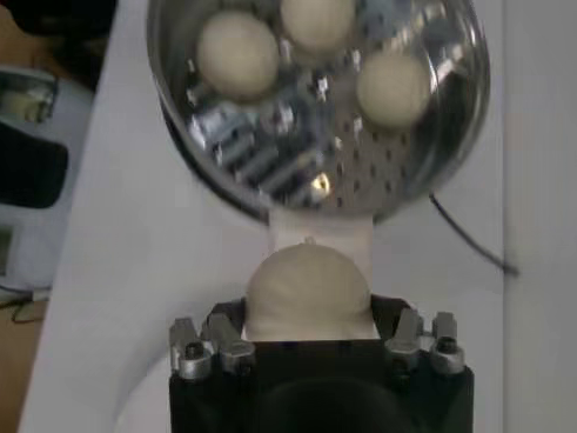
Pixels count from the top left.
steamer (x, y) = column 275, row 131
